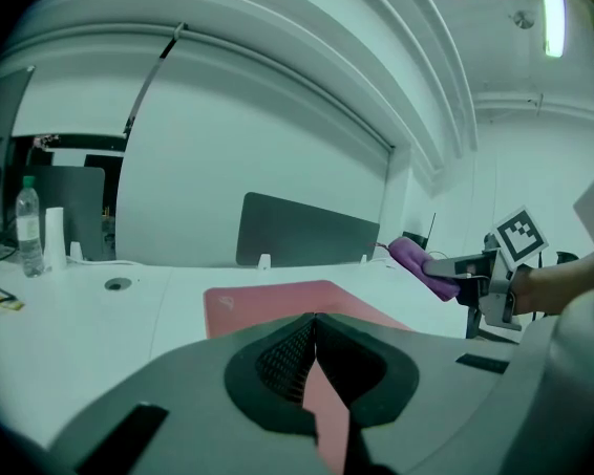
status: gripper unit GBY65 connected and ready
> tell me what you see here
a wide-angle view from a gripper over a white table with a pink mat, a bottle off to the left, and another gripper on the right holding something purple.
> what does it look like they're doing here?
it looks like someone is using grippers to handle a soft purple item over a table.
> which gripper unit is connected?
the connected gripper unit is GBY65.
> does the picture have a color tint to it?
yes, the whole image has a cool greenish tint.
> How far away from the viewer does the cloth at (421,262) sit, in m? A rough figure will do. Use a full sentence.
The camera is separated from the cloth at (421,262) by 0.22 metres.
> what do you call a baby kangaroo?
a joey
